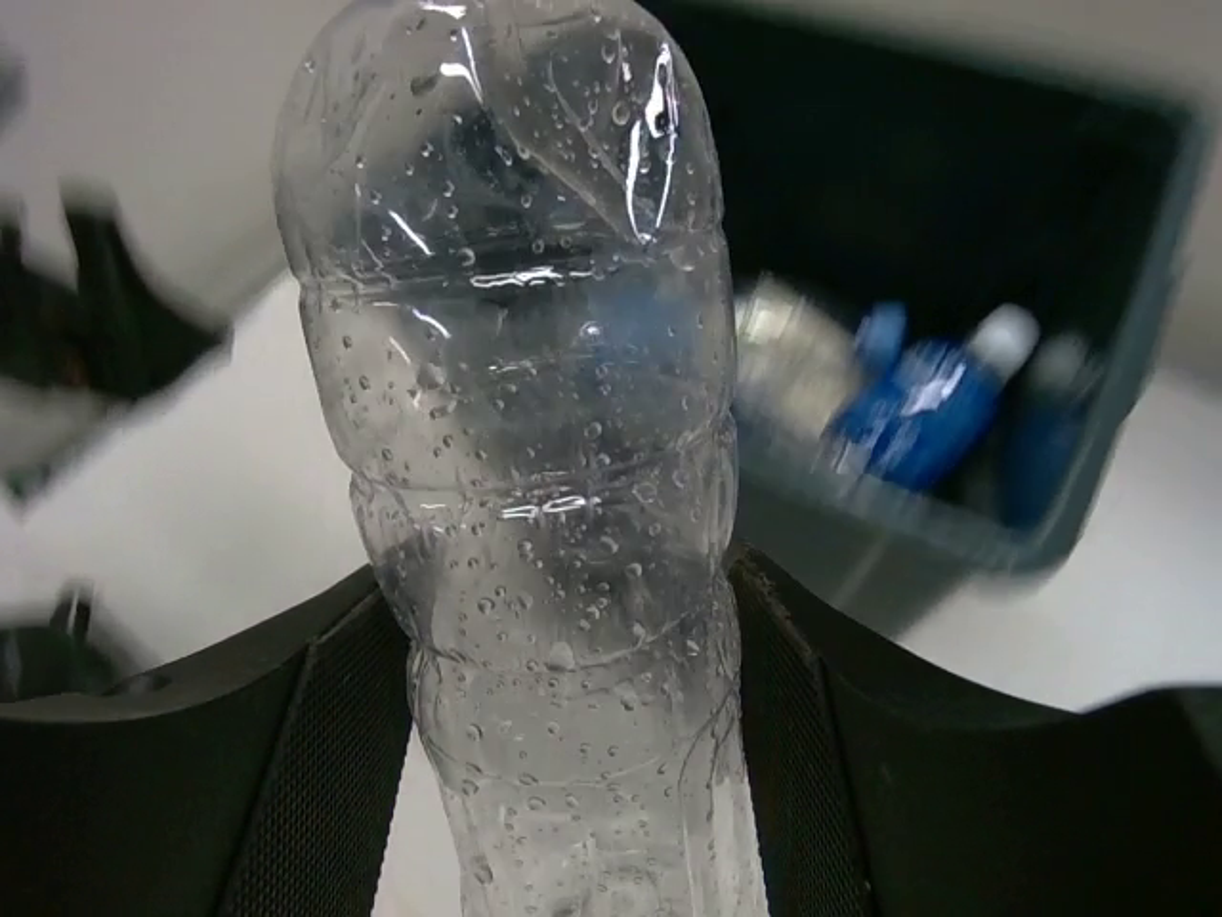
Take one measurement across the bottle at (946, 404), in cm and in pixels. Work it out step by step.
Physical size ≈ 5.9 cm
Edge pixels: (900, 360), (980, 437)
Size in pixels = √((980 − 900)² + (437 − 360)²) = 111 px
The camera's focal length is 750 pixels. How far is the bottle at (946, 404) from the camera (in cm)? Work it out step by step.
Distance = focal length × physical size ÷ size in pixels = 750 × 5.9 ÷ 111 = 39.9 cm
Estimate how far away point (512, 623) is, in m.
0.112
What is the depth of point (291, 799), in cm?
8.5
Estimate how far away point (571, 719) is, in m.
0.116
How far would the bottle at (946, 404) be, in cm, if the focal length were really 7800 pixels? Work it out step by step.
Distance = focal length × physical size ÷ size in pixels = 7800 × 5.9 ÷ 111 = 414.6 cm
